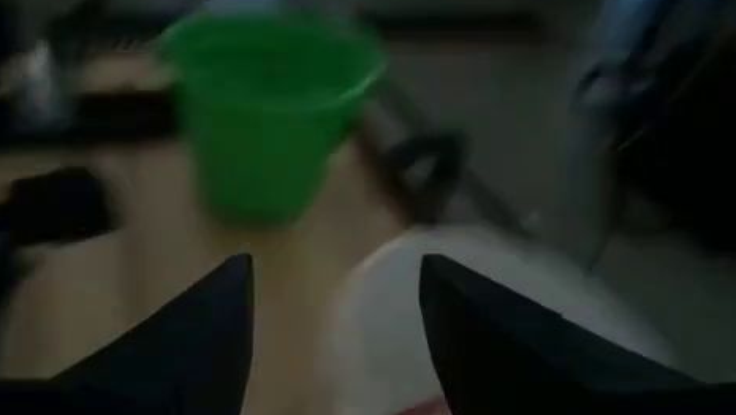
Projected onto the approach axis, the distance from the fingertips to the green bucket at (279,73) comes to 0.379 m.
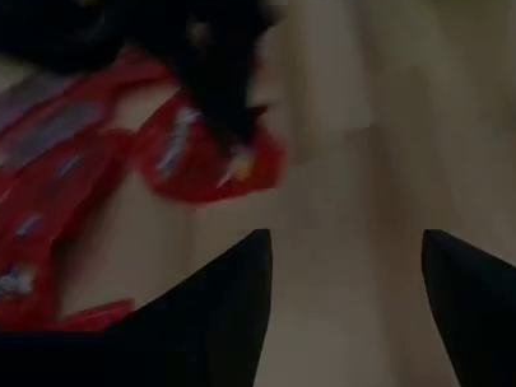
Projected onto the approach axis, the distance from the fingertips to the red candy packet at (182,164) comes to 0.185 m.
